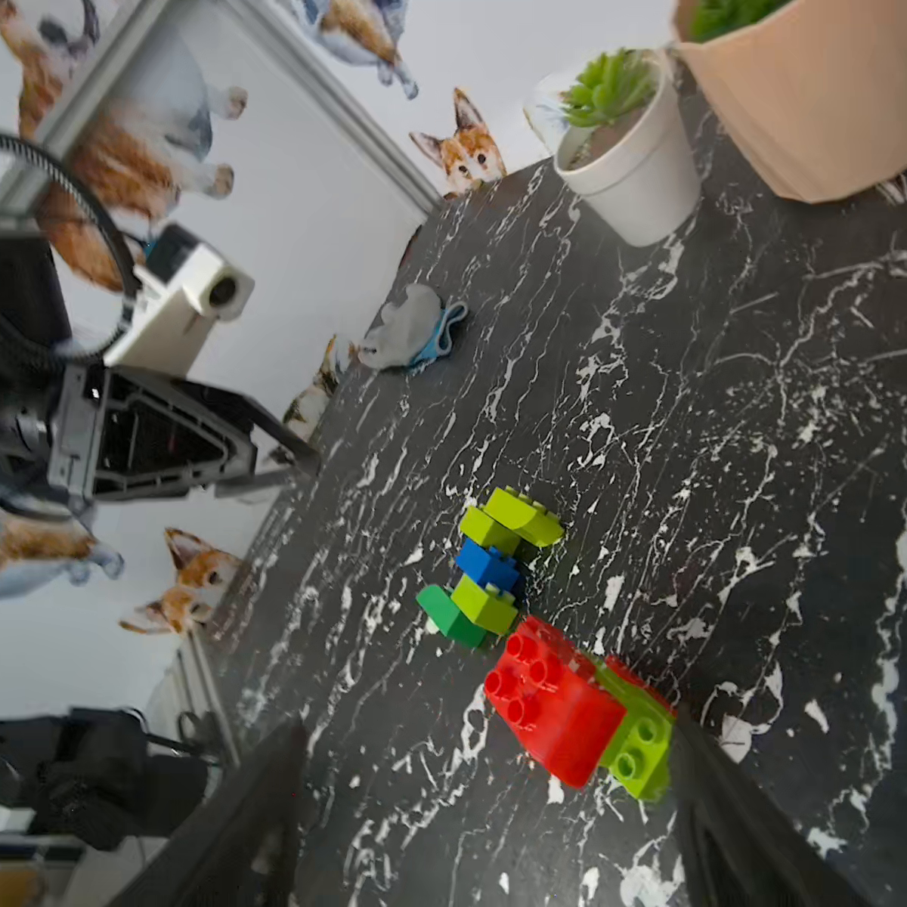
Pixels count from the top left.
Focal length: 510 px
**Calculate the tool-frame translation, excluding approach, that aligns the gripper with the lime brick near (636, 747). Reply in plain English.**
You'd move 6.0 centimeters to the right and 10.5 centimeters down.

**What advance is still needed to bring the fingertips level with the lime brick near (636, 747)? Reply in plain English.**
Approximately 7.7 centimeters.

